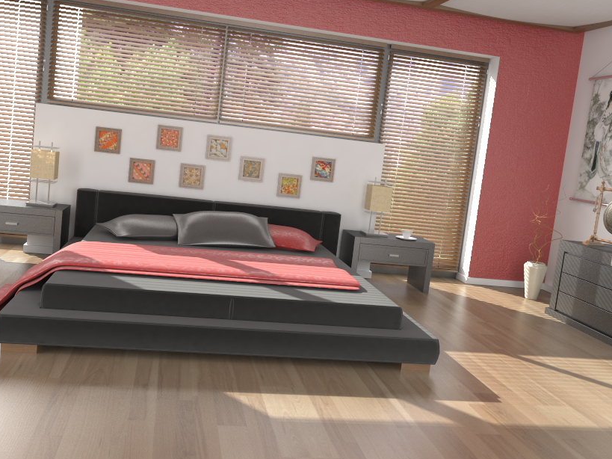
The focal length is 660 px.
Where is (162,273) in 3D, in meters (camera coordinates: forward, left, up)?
(3.62, 0.78, -0.24)

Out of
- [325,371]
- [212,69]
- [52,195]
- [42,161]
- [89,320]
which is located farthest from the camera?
[212,69]

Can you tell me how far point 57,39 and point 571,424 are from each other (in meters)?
4.71

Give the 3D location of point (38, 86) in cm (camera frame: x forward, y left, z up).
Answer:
(547, 222, 119)

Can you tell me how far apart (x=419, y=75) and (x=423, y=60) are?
0.45 feet

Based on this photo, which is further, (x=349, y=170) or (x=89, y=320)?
(x=349, y=170)

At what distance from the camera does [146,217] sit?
4.87 m

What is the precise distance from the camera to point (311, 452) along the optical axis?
245 cm

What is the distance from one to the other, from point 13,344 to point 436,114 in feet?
14.1

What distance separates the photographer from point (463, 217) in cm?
635

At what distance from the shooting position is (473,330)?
4.51m

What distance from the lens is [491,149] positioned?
20.0 feet

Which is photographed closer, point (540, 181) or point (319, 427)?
point (319, 427)

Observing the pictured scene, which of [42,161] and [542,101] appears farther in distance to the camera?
[542,101]

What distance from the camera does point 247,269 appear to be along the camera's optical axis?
3843 mm

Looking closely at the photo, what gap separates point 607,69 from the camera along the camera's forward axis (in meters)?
5.74

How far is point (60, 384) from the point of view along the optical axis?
2.80 m

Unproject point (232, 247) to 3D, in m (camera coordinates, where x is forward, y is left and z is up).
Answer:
(4.86, 0.54, -0.13)

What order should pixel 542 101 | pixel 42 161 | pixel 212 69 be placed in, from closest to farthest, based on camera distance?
pixel 42 161 → pixel 212 69 → pixel 542 101

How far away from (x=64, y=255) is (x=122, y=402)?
1.31 metres

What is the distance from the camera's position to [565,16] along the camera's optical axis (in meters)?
5.15

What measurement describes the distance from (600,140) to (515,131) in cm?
74

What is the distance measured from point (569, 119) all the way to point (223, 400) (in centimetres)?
474
